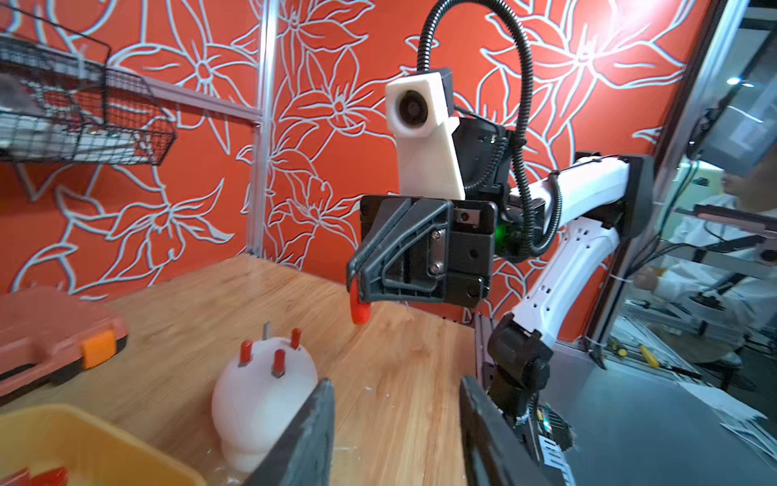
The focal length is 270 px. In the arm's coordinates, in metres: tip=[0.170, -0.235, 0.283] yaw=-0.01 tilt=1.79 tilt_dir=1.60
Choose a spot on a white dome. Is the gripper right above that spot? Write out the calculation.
White dome: pixel (260, 391)
Going straight down, the gripper lands: below the image
Offset right in the image ≈ -0.120 m
Offset up in the image ≈ 0.171 m
Image right, in the arm's axes = (cos(yaw), sin(yaw)) = (cos(-0.01), sin(-0.01)) = (1.000, -0.010)
Image up, in the arm's axes = (-sin(yaw), cos(yaw)) = (0.010, 1.000)
Move = offset right × image right + offset up × image up = -0.120 × (1.000, -0.010) + 0.171 × (0.010, 1.000) = (-0.118, 0.172) m
Goal = tip + move = (0.170, -0.235) + (-0.118, 0.172) = (0.052, -0.063) m
Length of the move = √((-0.118)² + 0.172²) = 0.209 m
Lined up (within 0.02 m)? 0.209 ≥ 0.02, so no
